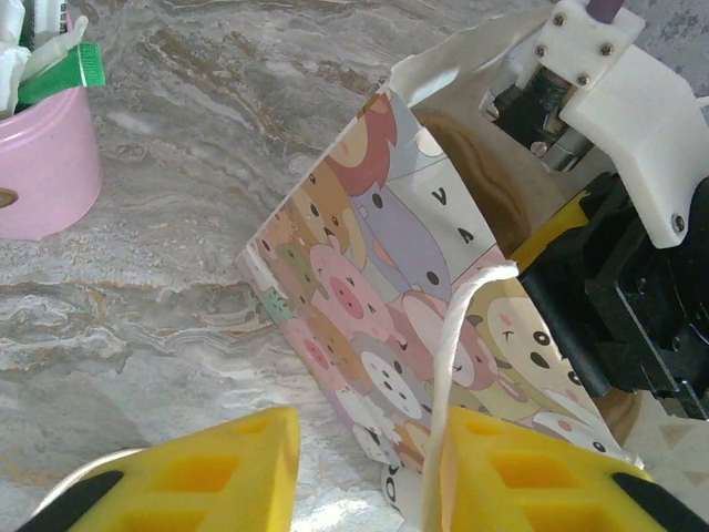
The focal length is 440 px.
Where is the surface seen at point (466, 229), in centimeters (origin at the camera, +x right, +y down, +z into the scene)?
(3.5, -1.2, 14.4)

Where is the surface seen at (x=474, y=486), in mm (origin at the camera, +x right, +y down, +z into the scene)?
(16, 31, 61)

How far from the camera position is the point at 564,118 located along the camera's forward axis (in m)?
0.130

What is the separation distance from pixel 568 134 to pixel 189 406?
31.4cm

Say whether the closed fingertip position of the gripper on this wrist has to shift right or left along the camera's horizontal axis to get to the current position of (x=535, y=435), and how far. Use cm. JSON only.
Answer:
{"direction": "right", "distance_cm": 2.9}

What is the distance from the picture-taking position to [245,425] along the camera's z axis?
80 millimetres

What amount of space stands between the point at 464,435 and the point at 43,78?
20.0 cm

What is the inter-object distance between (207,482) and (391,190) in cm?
11.8

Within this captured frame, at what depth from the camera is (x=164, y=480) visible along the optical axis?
0.064 meters

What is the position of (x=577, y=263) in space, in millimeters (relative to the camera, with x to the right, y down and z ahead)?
(72, -1, 142)

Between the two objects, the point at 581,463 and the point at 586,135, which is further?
the point at 586,135

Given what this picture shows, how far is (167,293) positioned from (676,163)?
0.329m

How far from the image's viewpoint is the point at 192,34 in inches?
15.60

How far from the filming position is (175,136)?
14.56 inches

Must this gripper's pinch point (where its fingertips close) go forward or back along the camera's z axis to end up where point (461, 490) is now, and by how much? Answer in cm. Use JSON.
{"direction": "back", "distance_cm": 2.5}

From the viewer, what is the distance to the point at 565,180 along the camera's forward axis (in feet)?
0.674

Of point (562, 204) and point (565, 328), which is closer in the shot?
point (565, 328)

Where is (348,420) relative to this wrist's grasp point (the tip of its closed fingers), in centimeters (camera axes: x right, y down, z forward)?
(-1.1, 9.6, 27.7)

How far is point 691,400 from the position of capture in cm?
13.3

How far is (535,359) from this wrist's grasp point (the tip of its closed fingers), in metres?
0.080

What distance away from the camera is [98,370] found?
1.014 feet

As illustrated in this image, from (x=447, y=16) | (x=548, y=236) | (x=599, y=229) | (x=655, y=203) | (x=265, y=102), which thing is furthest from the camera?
(x=447, y=16)

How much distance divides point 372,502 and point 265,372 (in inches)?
5.87

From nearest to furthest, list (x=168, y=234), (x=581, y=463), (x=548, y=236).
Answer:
1. (x=581, y=463)
2. (x=548, y=236)
3. (x=168, y=234)

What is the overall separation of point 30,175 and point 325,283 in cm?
16.7

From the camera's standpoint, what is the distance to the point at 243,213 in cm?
38.2

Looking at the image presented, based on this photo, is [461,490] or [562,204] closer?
[461,490]
